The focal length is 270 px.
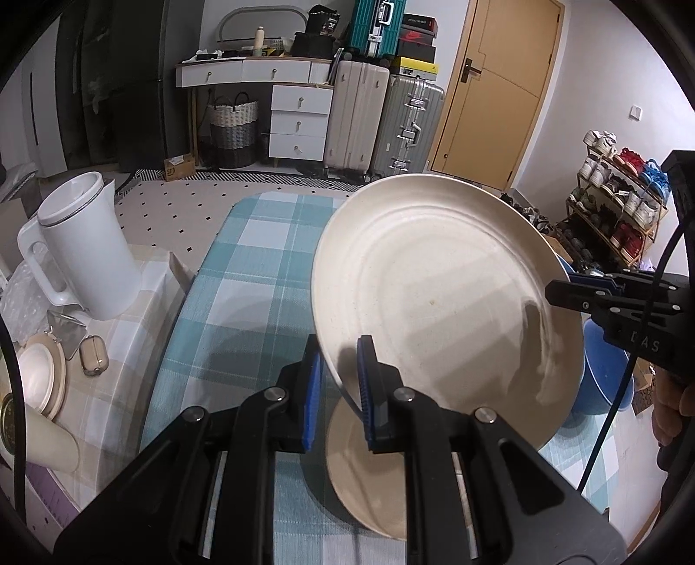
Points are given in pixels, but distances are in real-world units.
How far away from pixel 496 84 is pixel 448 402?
110.04 inches

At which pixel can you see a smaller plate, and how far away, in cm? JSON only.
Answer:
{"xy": [361, 483], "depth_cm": 23.1}

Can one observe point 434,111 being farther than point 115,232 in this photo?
Yes

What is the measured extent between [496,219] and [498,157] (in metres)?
2.755

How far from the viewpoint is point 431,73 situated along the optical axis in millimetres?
1494

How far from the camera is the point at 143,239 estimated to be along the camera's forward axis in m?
1.219

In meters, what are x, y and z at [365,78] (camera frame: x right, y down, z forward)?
(0.174, -1.292, 1.423)

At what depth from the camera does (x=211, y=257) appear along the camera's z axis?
45.9 centimetres

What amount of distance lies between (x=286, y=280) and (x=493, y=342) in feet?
1.142

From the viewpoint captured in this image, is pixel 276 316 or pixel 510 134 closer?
pixel 276 316

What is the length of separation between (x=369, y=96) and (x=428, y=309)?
181.7 centimetres

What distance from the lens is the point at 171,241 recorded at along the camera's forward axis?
4.063 feet

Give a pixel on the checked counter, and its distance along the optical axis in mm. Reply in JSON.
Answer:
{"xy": [243, 283], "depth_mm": 430}

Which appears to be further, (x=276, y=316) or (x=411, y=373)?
(x=276, y=316)

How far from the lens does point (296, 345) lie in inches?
14.39

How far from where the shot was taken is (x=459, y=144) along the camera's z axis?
7.127ft

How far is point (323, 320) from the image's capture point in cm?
12.9

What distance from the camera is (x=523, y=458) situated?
46 mm

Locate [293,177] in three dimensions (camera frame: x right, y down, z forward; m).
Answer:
(-0.347, -0.722, 1.909)
